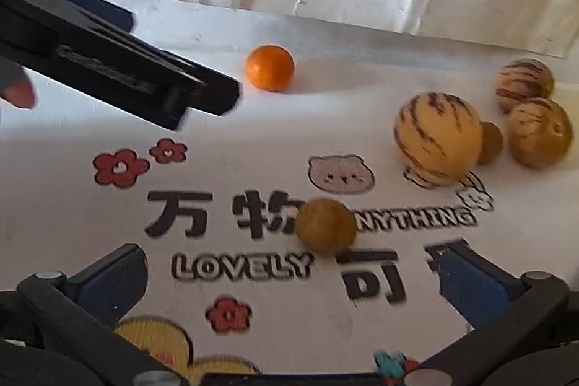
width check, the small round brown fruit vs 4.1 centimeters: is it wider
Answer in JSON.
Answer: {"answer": false}
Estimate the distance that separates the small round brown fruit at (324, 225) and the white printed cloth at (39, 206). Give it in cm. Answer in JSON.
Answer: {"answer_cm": 14.4}
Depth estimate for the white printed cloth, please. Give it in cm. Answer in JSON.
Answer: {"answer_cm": 21.0}
